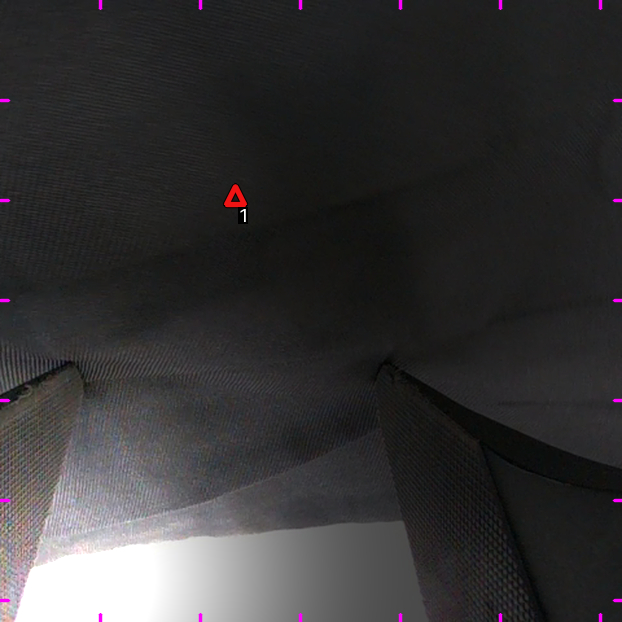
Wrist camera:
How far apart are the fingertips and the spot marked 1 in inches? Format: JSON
{"result_in": 2.4}

